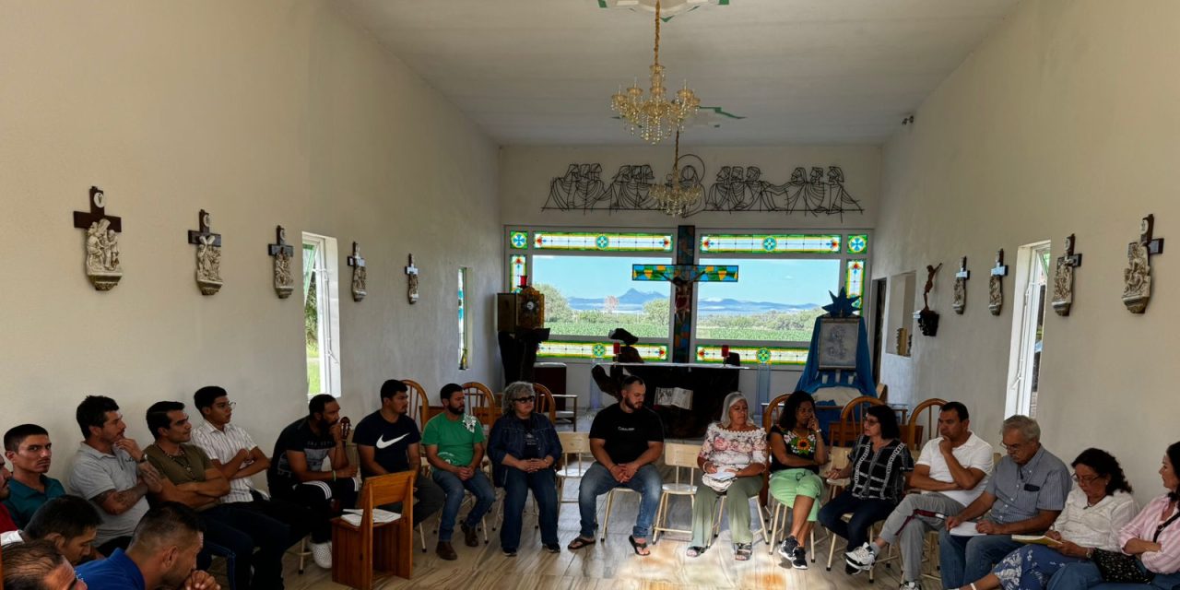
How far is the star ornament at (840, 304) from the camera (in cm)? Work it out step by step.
Endpoints: (821, 307), (860, 307)
Real span ≈ 38.4 cm
Span in the image = 860 − 821 = 39 px
Focal length ≈ 670 px
Depth = focal length × real span / span in the image = 670 × 38.4 / 39 = 659.7 cm
